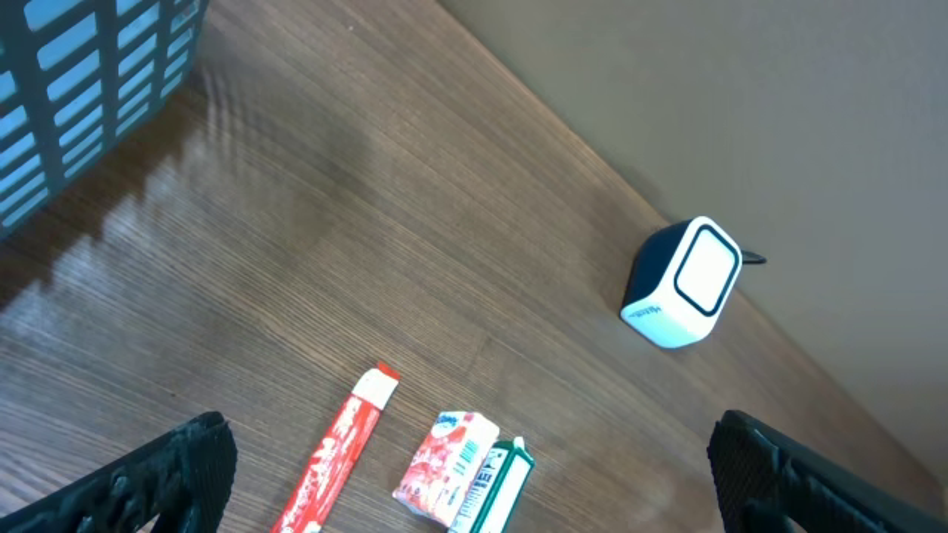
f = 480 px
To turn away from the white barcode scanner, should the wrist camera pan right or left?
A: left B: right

A

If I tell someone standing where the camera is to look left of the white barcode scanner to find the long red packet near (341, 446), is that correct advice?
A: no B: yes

B

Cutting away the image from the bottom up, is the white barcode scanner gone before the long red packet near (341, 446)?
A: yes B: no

B

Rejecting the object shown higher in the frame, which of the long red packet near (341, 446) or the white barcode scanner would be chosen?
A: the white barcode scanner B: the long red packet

B

